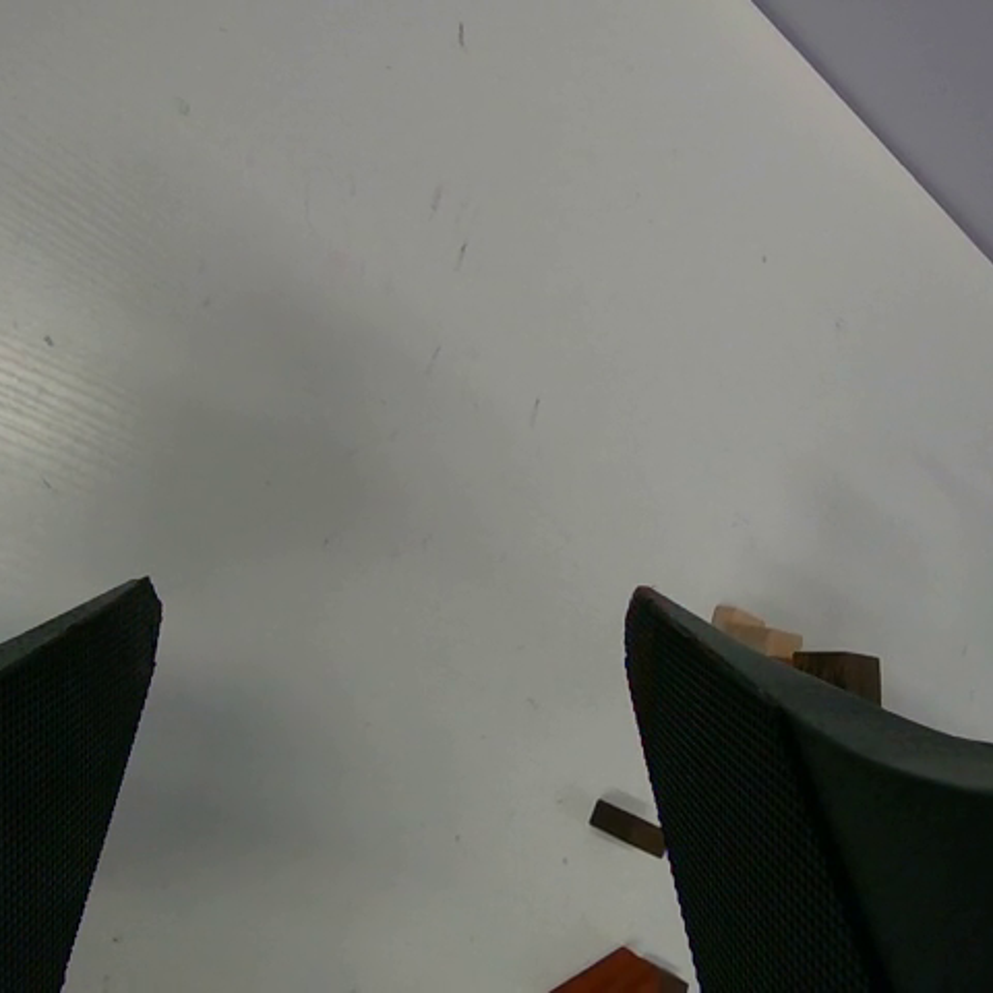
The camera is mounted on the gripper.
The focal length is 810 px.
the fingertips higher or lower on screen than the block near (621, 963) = higher
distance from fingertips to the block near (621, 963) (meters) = 0.389
